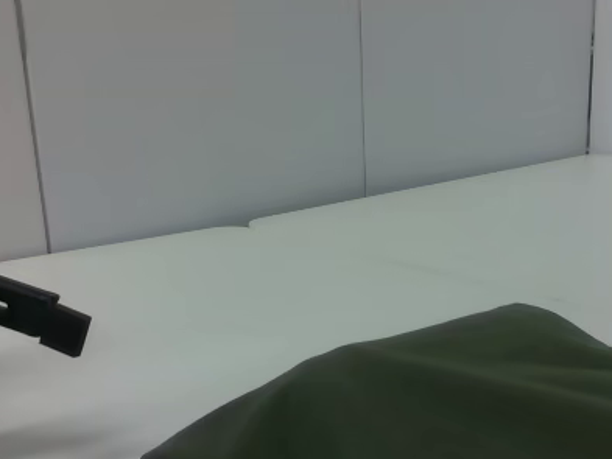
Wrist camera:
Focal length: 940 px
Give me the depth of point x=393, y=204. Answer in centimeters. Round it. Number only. 104
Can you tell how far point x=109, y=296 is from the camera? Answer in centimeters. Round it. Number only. 73
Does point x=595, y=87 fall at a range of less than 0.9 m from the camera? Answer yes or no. no
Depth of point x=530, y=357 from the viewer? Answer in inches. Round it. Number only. 16
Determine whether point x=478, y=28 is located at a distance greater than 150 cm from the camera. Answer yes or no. no
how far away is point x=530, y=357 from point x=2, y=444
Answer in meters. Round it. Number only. 0.26
